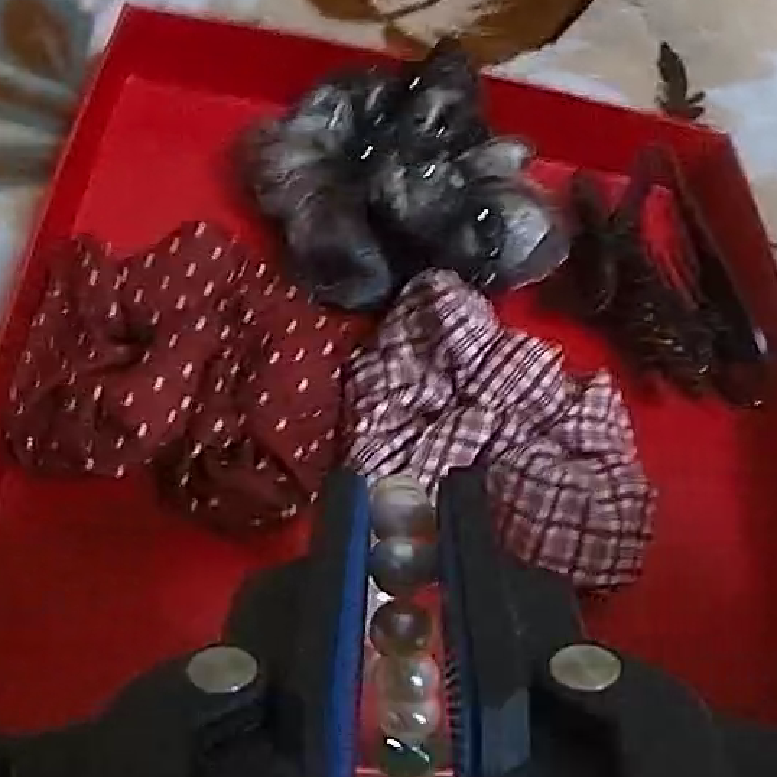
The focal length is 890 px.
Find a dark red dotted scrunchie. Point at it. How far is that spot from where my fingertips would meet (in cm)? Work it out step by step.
Where the fingertips would meet: pixel (402, 499), depth ~ 13.1 cm
Dark red dotted scrunchie: pixel (175, 367), depth ~ 20.7 cm
Forward = object depth - fingertip depth = 20.7 - 13.1 = 7.6 cm
Right of the fingertips ~ -5.4 cm
Down from the fingertips ~ -1.1 cm
Straight-line distance = sqrt(forward**2 + right**2 + down**2) = sqrt(7.6**2 + (-5.4)**2 + (-1.1)**2) = 9.4 cm
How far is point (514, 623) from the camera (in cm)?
8.8
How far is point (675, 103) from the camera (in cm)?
40.2
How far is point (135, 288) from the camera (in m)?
0.221
